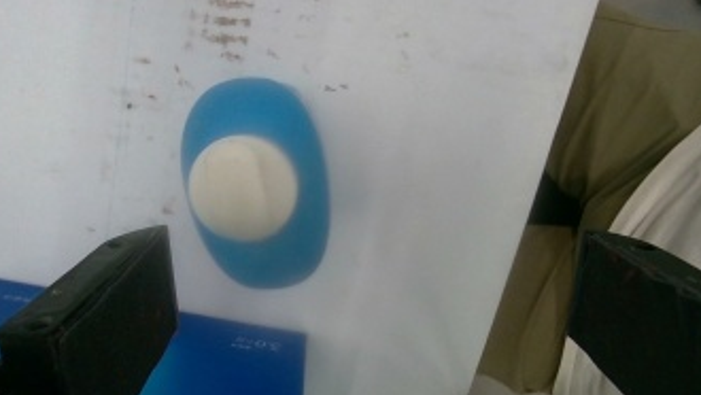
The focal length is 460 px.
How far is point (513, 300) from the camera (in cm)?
45.5
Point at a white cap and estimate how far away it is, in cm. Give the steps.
Position in the image: (243, 187)
Edge pixels: (190, 187), (298, 187)
Apparent size = 298 - 190 = 108 px
Real size ~ 3.1 cm
Depth = focal length * real size / apparent size = 460 * 3.1 / 108 = 13.2 cm
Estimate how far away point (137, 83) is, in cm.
30.3
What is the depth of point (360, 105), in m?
0.309
